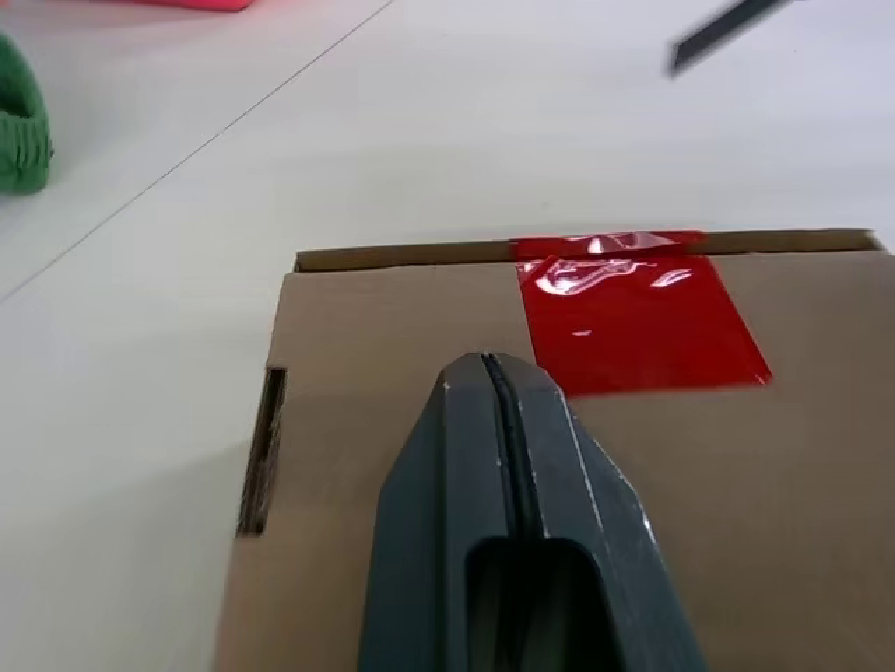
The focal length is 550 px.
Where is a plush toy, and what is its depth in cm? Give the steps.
Location: (25, 147)
Edges: (26, 63), (26, 192)
Size in the image = 192 - 63 = 129 px
True size ≈ 5.8 cm
Distance from the camera = focal length * true size / size in the image = 550 * 5.8 / 129 = 24.7 cm
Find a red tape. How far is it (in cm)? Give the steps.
Location: (629, 315)
Edges: (528, 318), (733, 306)
Size in the image = sqrt((733 - 528)^2 + (318 - 306)^2) = 205 px
True size ≈ 4.4 cm
Distance from the camera = focal length * true size / size in the image = 550 * 4.4 / 205 = 11.8 cm
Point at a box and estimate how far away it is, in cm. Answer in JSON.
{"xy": [762, 482], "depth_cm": 9.1}
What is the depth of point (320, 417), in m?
0.100
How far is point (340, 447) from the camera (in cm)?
9.6
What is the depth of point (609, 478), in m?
0.063
